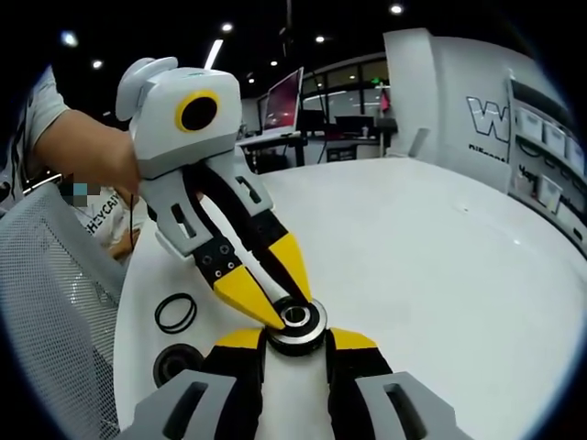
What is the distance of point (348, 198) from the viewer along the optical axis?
0.344m

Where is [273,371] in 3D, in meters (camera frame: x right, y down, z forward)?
(-0.014, 0.088, 0.100)

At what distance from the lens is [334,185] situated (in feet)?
1.363

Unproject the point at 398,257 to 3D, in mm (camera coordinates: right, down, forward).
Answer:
(113, 27, 192)

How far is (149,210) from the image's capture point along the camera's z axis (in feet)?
0.325

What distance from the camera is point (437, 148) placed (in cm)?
154.3

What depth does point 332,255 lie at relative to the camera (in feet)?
0.665

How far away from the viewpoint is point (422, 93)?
55.65 inches

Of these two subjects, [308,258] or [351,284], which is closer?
[351,284]

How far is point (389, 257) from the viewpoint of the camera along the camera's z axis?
0.636ft

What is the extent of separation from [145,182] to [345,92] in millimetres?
4357

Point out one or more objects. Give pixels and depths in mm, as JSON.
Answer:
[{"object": "held wheel", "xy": [298, 321], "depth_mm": 117}]

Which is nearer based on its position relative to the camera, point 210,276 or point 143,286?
point 210,276

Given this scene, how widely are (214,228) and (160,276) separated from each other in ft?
0.454

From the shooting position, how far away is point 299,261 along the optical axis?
126 millimetres

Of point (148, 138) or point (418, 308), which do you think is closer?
point (148, 138)

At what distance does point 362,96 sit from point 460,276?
398.8 centimetres

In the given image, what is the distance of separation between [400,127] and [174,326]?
2648 millimetres
